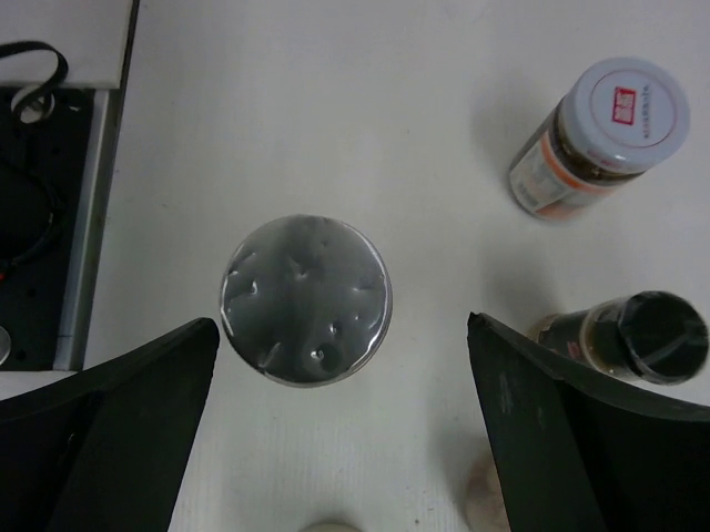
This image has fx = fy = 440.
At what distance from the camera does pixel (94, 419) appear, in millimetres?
81 millimetres
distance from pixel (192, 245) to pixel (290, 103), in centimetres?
12.5 centimetres
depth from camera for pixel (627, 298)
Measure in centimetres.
19.4 centimetres
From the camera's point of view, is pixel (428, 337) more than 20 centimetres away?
yes
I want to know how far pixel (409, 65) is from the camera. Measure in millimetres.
330 millimetres
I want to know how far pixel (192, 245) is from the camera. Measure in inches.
11.7 inches
